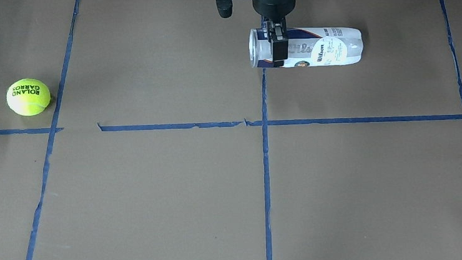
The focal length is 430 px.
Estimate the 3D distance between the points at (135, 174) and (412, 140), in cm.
52.3
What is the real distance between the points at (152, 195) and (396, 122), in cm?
47.6
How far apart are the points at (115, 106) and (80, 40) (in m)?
0.169
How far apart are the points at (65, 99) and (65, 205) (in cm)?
20.4
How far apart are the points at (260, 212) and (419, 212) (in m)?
0.287
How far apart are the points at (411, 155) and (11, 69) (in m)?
0.799
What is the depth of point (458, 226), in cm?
76.7
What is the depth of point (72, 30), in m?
0.894
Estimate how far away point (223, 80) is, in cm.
86.7
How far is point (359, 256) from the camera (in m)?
0.745
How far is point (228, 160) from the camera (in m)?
0.804
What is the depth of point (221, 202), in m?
0.771
